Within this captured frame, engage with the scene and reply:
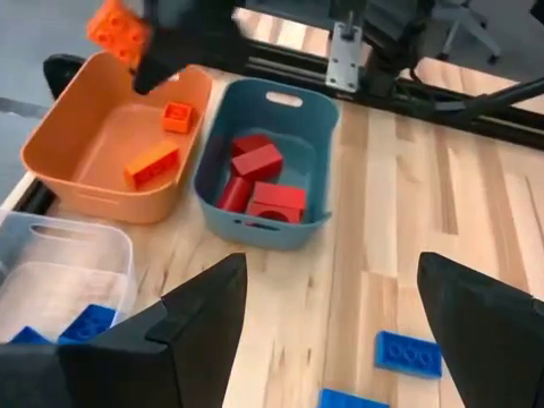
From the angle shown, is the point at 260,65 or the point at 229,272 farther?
the point at 260,65

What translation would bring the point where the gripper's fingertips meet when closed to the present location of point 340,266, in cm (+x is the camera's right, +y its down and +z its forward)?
(6.3, 5.3, 31.5)

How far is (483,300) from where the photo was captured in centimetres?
7.1

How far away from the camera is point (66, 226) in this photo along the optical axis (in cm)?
33.2

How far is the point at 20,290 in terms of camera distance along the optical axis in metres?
0.366

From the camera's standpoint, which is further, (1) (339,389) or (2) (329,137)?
(2) (329,137)

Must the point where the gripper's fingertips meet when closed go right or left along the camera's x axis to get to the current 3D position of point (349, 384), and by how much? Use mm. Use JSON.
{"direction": "right", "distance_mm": 59}

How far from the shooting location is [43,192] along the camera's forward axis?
0.408 m

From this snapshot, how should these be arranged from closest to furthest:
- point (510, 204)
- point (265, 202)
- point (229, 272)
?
point (229, 272) → point (265, 202) → point (510, 204)

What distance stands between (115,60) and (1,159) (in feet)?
3.951

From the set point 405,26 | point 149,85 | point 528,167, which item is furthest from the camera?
point 528,167

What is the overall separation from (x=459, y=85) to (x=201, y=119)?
0.497 meters

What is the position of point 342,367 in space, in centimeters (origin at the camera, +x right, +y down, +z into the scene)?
(7.1, 16.4, 36.1)

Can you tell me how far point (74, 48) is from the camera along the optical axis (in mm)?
1720

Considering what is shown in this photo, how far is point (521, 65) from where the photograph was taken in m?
2.054

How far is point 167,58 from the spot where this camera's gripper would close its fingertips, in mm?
231

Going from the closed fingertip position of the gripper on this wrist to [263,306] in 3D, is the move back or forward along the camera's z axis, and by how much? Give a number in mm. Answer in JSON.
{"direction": "forward", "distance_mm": 278}

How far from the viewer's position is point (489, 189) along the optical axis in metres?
0.524

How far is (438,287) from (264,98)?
42.4cm

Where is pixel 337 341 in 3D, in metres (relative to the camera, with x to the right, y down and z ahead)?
(0.068, 0.143, 0.375)

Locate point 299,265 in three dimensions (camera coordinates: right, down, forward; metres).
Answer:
(0.032, 0.071, 0.418)

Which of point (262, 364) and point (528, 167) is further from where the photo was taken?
point (528, 167)

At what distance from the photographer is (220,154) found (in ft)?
1.501

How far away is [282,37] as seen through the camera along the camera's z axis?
0.656m

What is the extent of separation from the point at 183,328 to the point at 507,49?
267.7 cm

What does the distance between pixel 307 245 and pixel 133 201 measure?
0.197 meters

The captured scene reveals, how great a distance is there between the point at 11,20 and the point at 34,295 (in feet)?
6.345
